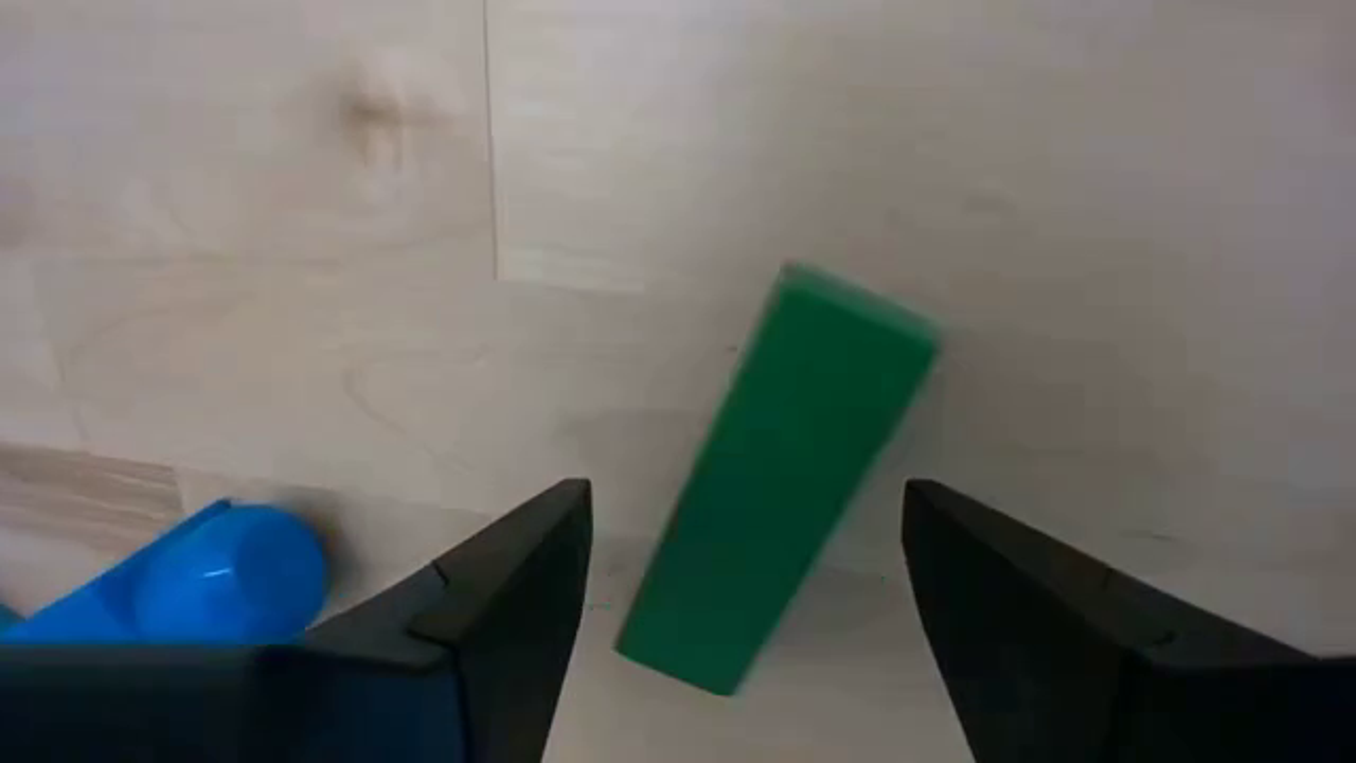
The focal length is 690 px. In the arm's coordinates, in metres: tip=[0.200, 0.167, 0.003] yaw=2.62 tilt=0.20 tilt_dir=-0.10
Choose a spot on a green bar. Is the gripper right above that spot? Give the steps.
Green bar: at (782, 475)
Going straight down, the gripper lands at: (751, 502)
Gap right in the picture ≈ 0.005 m
Gap up in the picture ≈ 0.006 m
Picture right, in the arm's axes = (cos(yaw), sin(yaw)) = (cos(2.62), sin(2.62)) = (-0.867, 0.498)
Picture up, in the arm's axes = (-sin(yaw), cos(yaw)) = (-0.498, -0.867)
Move = gap right * picture right + gap up * picture up = 0.005 * (-0.867, 0.498) + 0.006 * (-0.498, -0.867) = (-0.007, -0.003) m
New position = tip + move = (0.200, 0.167) + (-0.007, -0.003) = (0.193, 0.164) m
Length of the move = sqrt((-0.007)^2 + (-0.003)^2) = 0.008 m
Lined up (within 0.02 m)? 0.008 < 0.02, so yes
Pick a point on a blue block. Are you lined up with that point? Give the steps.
Blue block: at (183, 583)
Going straight down, the gripper lands at: (751, 502)
Gap right in the picture ≈ -0.098 m
Gap up in the picture ≈ -0.020 m
Picture right, in the arm's axes = (cos(yaw), sin(yaw)) = (cos(2.62), sin(2.62)) = (-0.867, 0.498)
Picture up, in the arm's axes = (-sin(yaw), cos(yaw)) = (-0.498, -0.867)
Move = gap right * picture right + gap up * picture up = -0.098 * (-0.867, 0.498) + (-0.020) * (-0.498, -0.867) = (0.095, -0.031) m
New position = tip + move = (0.200, 0.167) + (0.095, -0.031) = (0.295, 0.136) m
Length of the move = sqrt(0.095^2 + (-0.031)^2) = 0.100 m
Lined up (within 0.02 m)? 0.100 >= 0.02, so no
